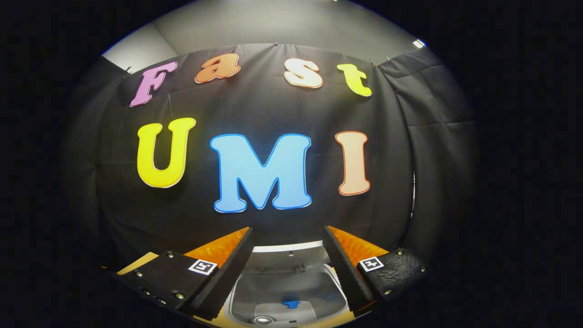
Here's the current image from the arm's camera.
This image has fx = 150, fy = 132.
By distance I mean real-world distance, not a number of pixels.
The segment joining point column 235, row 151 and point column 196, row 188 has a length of 200mm.
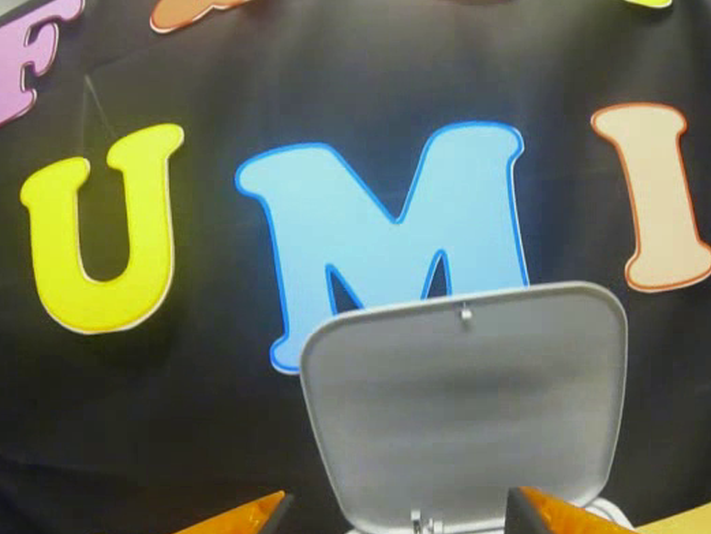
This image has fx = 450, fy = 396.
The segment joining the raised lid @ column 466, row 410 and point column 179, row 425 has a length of 433mm.
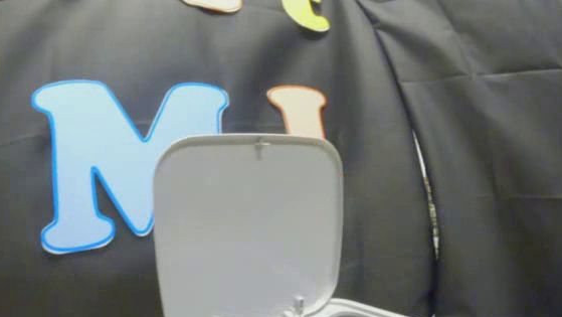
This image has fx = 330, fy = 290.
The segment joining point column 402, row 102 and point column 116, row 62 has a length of 814mm.
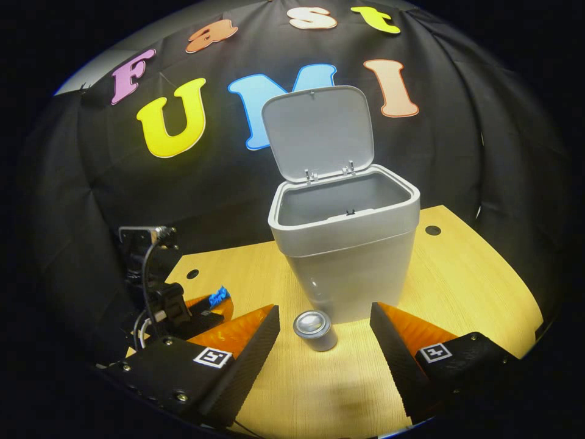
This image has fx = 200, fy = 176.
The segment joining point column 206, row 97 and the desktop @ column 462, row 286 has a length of 946mm.
